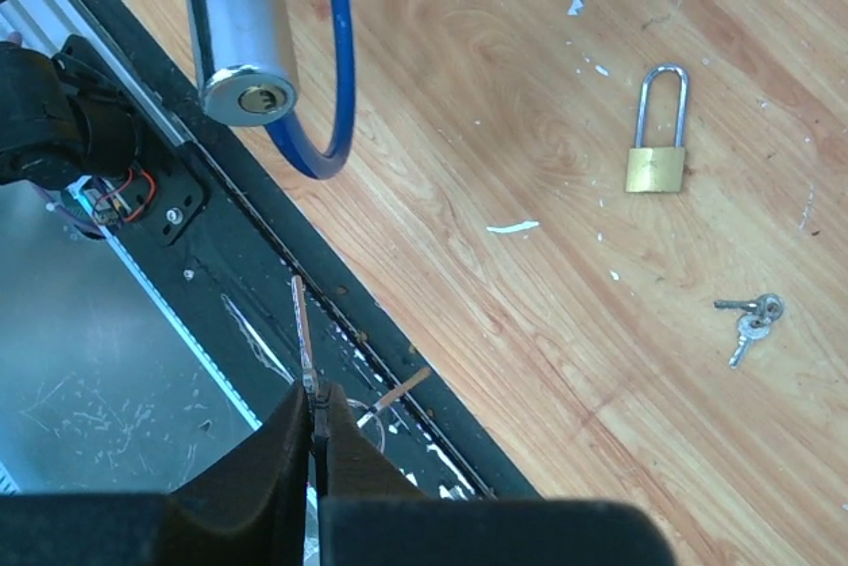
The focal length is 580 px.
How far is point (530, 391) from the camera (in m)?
0.407
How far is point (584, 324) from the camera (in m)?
0.383
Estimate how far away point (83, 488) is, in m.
0.630
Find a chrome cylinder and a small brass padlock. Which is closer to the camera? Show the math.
Chrome cylinder: at (241, 27), depth: about 13.1 cm
Small brass padlock: at (655, 169), depth: about 33.8 cm
Depths: 13.1 < 33.8
Answer: chrome cylinder
